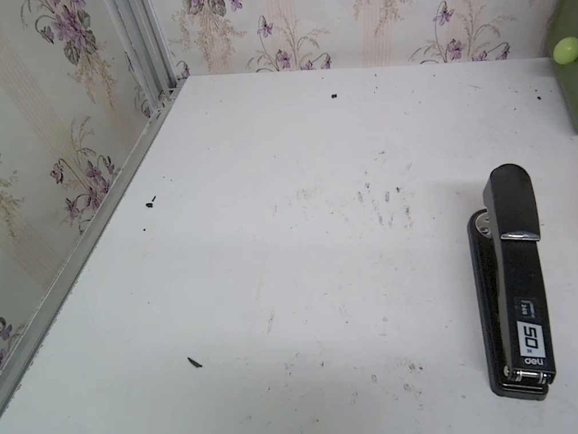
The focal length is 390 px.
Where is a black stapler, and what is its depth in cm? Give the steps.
Pixel: (503, 227)
Edges: (497, 167), (522, 398)
Apparent size = √((522 − 497)² + (398 − 167)²) = 232 px
Real size ≈ 14.9 cm
Depth = focal length × real size ÷ apparent size = 390 × 14.9 ÷ 232 = 25.0 cm
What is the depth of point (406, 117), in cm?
43.6
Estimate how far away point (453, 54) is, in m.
0.516
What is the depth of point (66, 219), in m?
0.430
